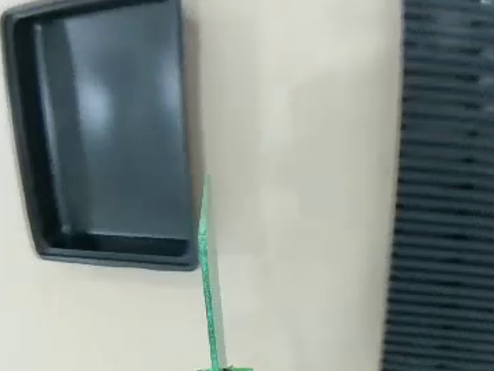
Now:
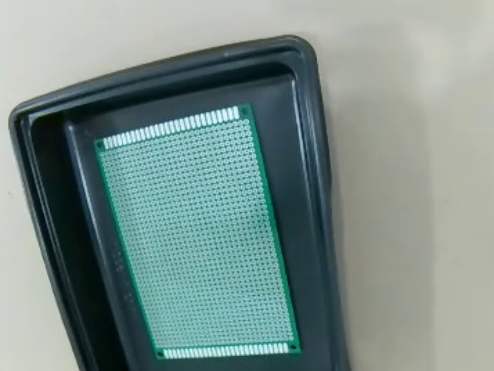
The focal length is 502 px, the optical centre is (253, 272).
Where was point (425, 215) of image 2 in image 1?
[256, 95]
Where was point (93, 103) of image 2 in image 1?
[53, 11]
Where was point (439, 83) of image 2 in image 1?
[270, 9]
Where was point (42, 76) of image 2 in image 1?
out of view
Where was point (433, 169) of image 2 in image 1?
[263, 65]
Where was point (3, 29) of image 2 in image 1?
out of view
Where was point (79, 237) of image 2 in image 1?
[34, 100]
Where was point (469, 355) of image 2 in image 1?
[289, 202]
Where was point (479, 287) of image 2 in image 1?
[294, 150]
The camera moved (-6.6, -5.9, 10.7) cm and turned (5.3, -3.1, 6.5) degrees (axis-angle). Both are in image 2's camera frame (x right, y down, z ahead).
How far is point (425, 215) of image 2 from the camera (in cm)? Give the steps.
Same point in image 1: (256, 95)
Lens distortion: too large to triangulate
Estimated depth ~ 20.7 cm
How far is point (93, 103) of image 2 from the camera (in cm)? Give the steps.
Same point in image 1: (53, 11)
Lens distortion: too large to triangulate
Estimated depth ~ 20.1 cm
